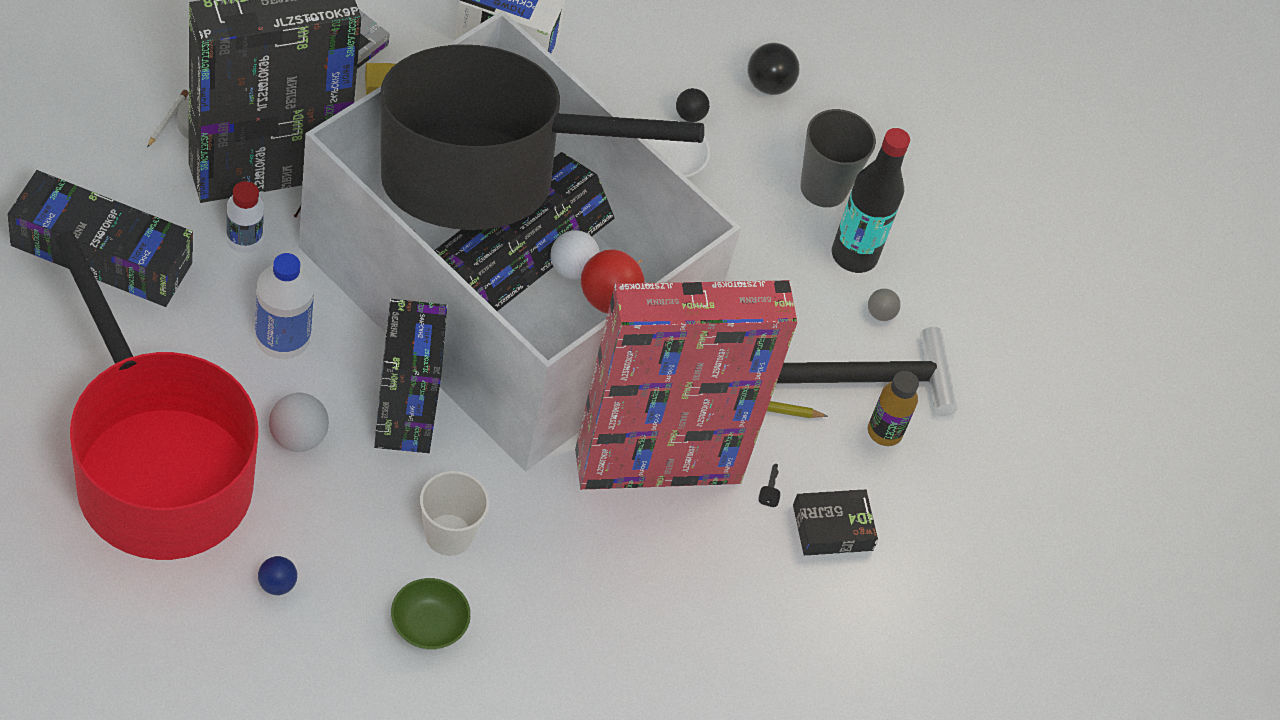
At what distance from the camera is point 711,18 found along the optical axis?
11.089 feet

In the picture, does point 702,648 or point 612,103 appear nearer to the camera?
point 702,648

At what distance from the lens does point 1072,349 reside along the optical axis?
3171 mm

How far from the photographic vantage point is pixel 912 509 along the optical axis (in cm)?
301.0

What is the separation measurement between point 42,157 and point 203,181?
0.673ft

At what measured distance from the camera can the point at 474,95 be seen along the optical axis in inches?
118.13

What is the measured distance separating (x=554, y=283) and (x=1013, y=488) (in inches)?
23.49

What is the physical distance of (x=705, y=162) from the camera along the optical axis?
10.546 ft

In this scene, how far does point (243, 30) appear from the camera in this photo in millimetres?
2872

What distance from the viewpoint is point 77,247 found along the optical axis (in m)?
2.87

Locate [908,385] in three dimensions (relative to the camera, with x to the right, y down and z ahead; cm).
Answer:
(30.8, 2.9, 297.4)

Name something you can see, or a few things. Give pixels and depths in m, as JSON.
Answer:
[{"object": "cup", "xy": [452, 511], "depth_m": 2.908}]

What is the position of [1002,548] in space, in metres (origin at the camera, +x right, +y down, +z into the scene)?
(0.419, 0.218, 2.999)

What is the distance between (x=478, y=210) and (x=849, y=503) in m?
0.54

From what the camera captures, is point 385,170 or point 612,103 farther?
point 612,103

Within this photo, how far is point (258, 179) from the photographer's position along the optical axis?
3098 mm

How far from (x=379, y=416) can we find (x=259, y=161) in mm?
381

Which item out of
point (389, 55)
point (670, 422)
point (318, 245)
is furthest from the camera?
point (389, 55)
